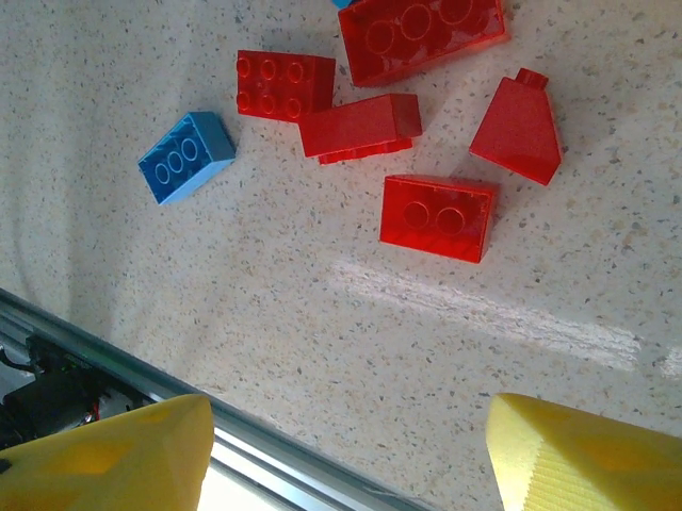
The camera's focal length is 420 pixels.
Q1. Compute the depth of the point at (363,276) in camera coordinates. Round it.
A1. Roughly 9 inches.

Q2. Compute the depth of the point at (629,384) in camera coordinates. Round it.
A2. Roughly 7 inches.

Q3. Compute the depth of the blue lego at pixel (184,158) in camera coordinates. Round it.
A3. Roughly 10 inches.

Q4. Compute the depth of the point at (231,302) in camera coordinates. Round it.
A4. Roughly 12 inches.

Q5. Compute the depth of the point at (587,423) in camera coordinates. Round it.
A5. Roughly 3 inches.

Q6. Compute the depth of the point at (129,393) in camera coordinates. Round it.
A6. Roughly 16 inches.

